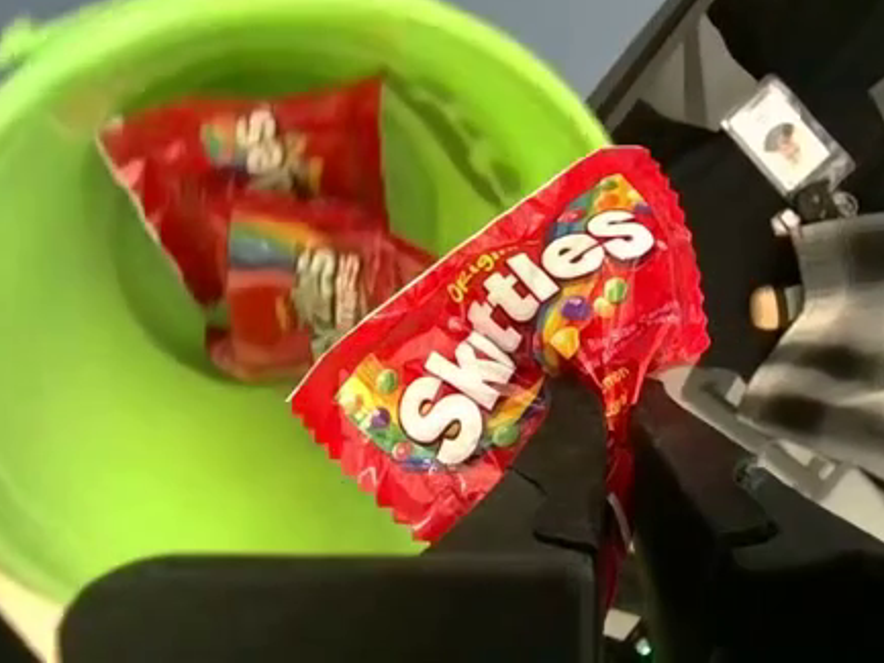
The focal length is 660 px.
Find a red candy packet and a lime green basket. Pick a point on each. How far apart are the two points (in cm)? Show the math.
Red candy packet: at (566, 292), depth ~ 11.1 cm
Lime green basket: at (99, 457), depth ~ 14.2 cm
Offset in the image plane ~ 10.6 cm
Depth offset = 14.2 - 11.1 = 3.1 cm
Distance = sqrt(offset in the image plane**2 + depth offset**2) = sqrt(10.6**2 + 3.1**2) = 11.0 cm
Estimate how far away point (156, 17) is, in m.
0.101
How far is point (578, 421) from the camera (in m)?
0.085
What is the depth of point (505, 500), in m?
0.066
